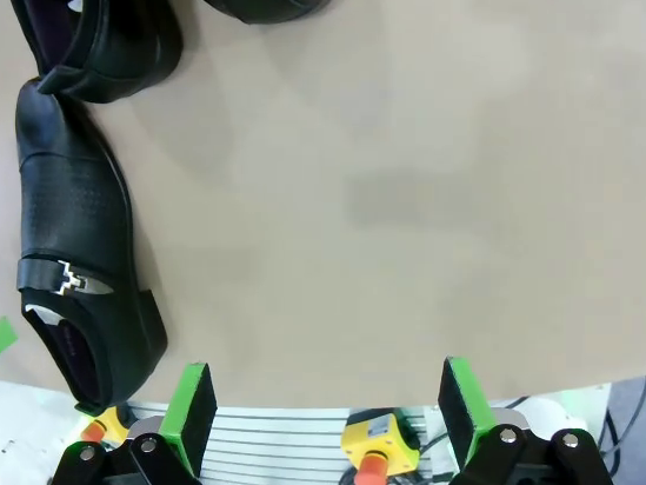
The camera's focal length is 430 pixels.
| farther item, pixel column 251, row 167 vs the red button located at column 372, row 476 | red button located at column 372, row 476 |
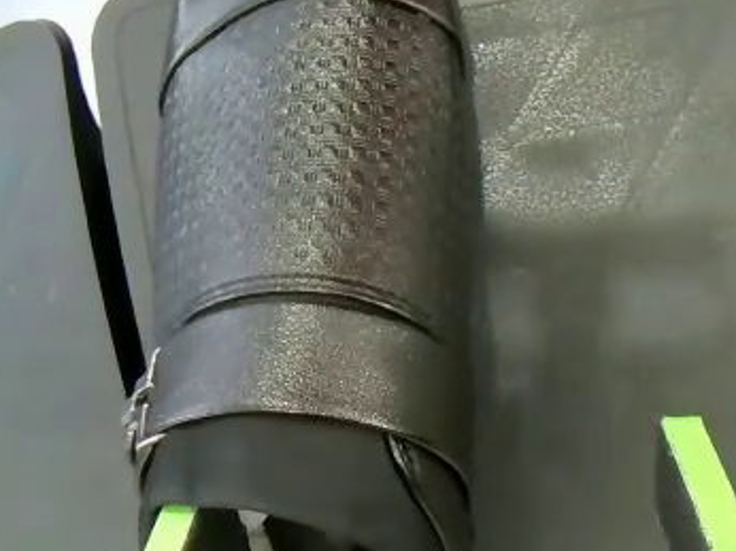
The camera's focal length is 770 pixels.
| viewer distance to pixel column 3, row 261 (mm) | 249 |
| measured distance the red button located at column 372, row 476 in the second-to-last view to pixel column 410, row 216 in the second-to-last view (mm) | 338 |
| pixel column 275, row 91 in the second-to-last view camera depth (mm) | 254 |
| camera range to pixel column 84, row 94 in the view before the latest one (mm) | 212 |
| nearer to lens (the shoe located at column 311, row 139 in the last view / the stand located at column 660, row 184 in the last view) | shoe |
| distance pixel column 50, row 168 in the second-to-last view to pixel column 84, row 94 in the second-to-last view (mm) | 88 |
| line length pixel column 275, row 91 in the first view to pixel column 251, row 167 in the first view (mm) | 54 |
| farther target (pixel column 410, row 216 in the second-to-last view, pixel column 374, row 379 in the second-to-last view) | pixel column 374, row 379 in the second-to-last view |
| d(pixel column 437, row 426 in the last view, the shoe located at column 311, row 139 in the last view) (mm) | 61 |
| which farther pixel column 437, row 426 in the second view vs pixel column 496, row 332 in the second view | pixel column 496, row 332 in the second view |
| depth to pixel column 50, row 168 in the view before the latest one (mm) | 267 |
